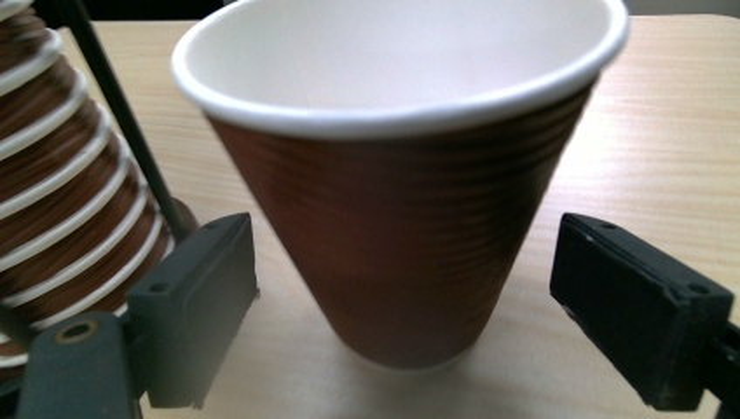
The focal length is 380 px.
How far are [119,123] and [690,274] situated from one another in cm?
16.8

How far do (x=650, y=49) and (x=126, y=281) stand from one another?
0.384 m

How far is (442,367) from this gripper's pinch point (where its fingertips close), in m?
0.056

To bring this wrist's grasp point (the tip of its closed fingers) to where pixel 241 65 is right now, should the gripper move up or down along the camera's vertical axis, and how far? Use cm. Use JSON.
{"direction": "up", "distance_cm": 4.8}

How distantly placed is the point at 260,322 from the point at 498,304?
3.74 inches

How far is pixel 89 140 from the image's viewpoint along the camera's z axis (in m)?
0.126

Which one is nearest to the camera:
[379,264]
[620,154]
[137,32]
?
[379,264]

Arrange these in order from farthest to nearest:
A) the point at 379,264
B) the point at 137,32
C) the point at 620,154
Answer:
the point at 137,32 → the point at 620,154 → the point at 379,264

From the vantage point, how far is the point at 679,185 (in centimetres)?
18.7

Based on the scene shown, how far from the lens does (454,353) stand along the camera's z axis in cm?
13.2

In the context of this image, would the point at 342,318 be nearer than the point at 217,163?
Yes

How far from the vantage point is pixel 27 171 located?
109 mm

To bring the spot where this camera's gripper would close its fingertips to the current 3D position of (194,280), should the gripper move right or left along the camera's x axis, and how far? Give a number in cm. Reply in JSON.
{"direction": "left", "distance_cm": 4.1}

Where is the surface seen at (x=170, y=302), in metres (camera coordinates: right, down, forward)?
(-0.033, 0.015, 0.062)

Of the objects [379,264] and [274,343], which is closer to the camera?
[379,264]

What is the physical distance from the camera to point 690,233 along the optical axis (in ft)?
0.543

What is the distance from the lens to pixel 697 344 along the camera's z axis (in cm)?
6.3

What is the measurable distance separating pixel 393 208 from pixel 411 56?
0.274 ft

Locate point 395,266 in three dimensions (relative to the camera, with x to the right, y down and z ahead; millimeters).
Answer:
(6, 13, 85)

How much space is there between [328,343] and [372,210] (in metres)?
0.089

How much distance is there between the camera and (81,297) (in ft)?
0.427

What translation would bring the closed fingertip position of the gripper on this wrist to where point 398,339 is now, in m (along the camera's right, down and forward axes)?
(0.000, 0.033, 0.002)

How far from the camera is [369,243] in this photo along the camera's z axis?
8.0 cm

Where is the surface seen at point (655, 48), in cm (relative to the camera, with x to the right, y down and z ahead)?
(22.9, -12.9, 30.1)

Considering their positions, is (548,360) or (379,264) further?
(548,360)

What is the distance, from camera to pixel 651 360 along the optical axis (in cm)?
6.7

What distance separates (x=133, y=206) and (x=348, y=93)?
0.305ft
